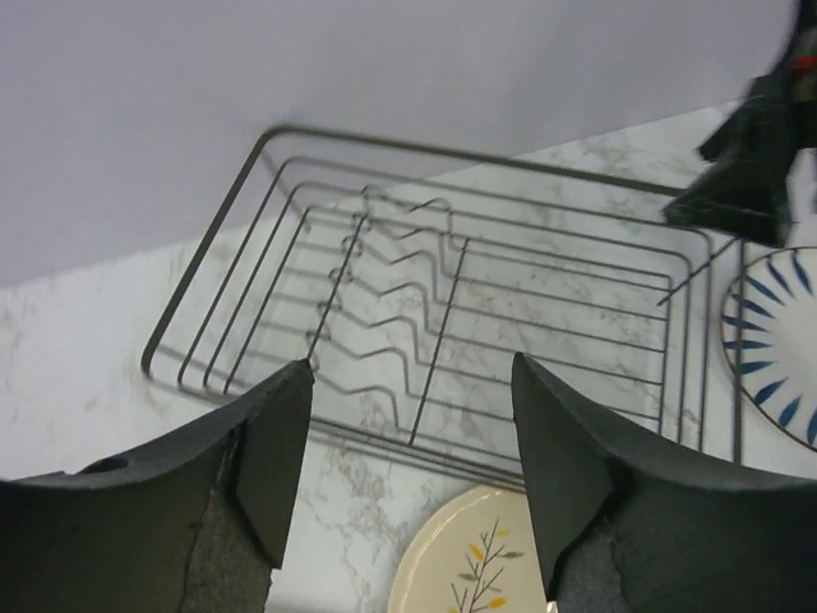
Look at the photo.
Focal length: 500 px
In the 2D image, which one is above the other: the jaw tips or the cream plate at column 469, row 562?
the jaw tips
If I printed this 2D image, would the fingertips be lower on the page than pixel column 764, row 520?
no
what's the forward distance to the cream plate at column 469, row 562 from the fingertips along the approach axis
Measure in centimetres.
1.3
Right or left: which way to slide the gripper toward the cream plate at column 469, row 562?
right
